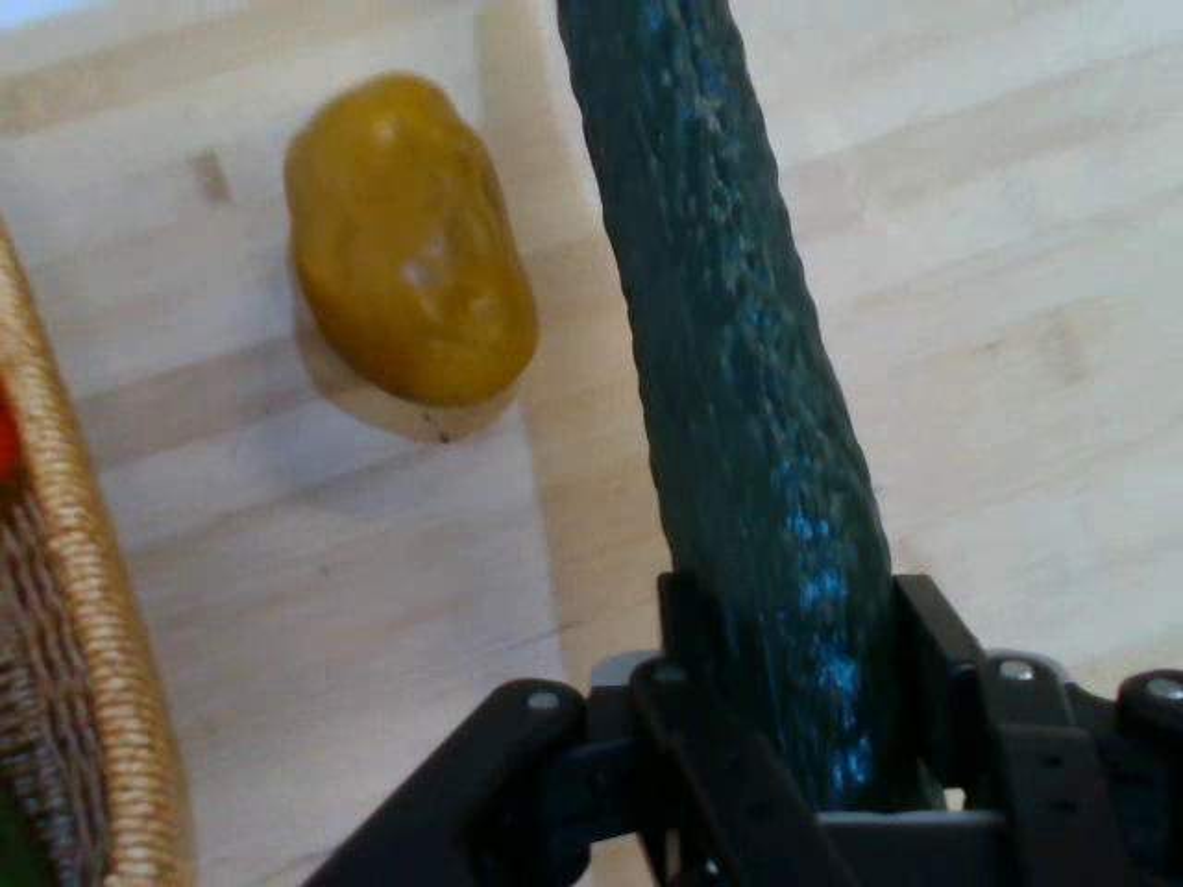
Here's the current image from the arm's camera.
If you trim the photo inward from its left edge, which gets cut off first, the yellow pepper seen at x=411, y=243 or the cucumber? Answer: the yellow pepper
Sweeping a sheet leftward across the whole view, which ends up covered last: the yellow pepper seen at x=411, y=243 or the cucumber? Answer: the yellow pepper
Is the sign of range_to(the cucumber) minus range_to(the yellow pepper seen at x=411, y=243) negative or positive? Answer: negative
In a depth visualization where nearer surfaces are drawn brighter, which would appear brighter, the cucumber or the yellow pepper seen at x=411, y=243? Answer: the cucumber
